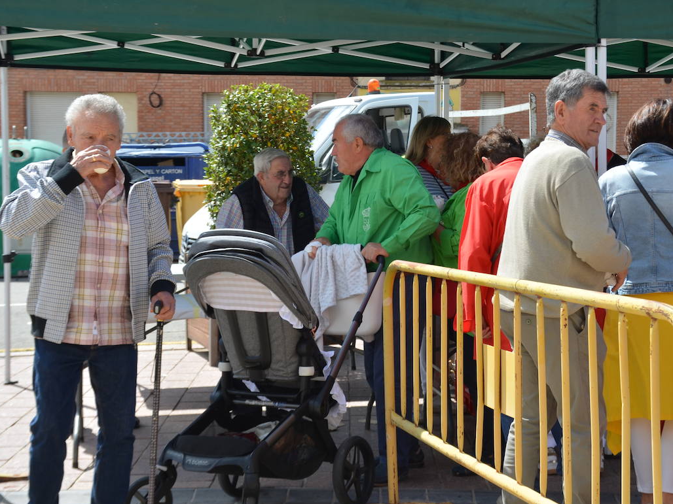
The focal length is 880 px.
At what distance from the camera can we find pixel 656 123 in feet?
12.6

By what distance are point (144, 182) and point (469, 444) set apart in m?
2.52

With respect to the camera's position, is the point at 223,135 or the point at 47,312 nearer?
the point at 47,312

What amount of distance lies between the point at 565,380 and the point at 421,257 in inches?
70.7

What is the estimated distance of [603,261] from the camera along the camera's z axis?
3.32 meters

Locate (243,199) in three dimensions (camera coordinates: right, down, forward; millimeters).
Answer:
(-591, -339, 5647)

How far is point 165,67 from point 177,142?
50.4ft

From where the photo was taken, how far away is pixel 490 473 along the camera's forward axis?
3.59 meters

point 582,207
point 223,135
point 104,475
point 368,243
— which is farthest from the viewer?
point 223,135

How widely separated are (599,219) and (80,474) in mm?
3189

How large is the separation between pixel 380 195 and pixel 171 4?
1439 mm

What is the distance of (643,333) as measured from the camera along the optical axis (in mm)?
3689

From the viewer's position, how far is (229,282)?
13.7 ft

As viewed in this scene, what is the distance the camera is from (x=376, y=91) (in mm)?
12216

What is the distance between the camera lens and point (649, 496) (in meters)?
3.94

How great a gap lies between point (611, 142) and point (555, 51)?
722 inches

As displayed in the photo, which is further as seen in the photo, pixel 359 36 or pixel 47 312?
pixel 359 36

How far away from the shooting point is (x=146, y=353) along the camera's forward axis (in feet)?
27.1

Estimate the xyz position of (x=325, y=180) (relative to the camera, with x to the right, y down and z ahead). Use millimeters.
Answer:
(-122, -820, 10025)

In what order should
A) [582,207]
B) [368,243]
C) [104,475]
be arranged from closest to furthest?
[582,207] < [104,475] < [368,243]

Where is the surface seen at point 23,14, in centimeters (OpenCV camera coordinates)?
(-145, -110, 411)

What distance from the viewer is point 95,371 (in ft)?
12.7
